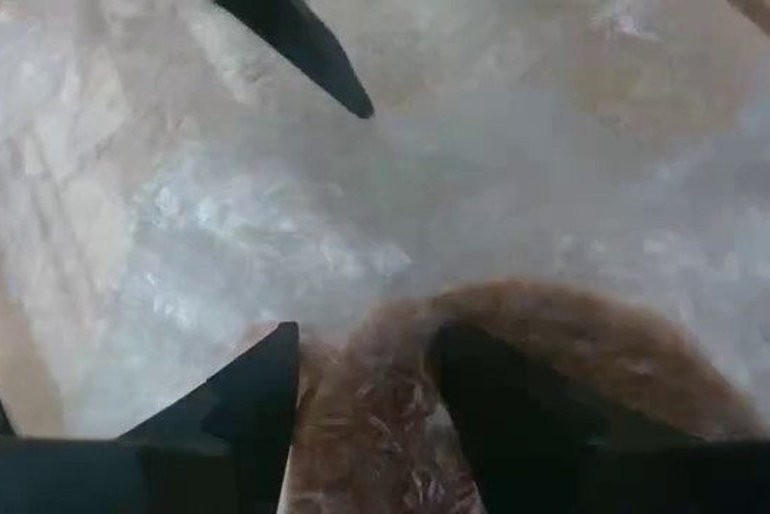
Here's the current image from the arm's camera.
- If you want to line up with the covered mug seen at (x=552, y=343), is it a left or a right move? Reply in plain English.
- Compared with the jaws, the covered mug seen at (x=552, y=343) is off to the right.
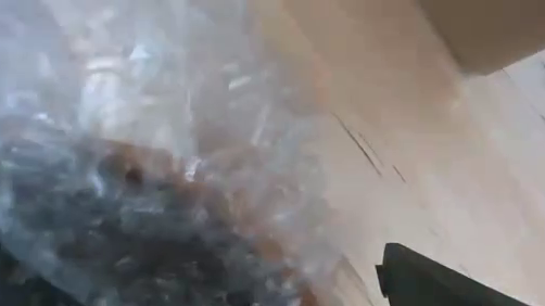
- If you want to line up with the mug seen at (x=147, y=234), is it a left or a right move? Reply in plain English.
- Compared with the jaws, the mug seen at (x=147, y=234) is off to the left.
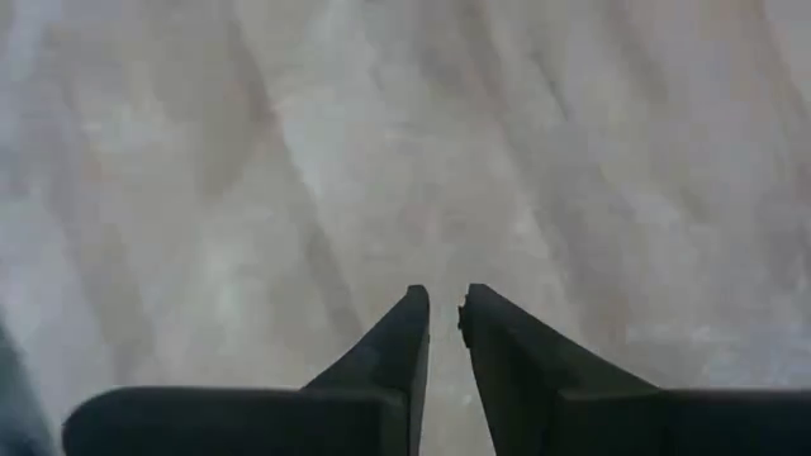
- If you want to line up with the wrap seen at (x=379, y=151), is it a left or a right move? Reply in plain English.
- Compared with the jaws, the wrap seen at (x=379, y=151) is off to the left.
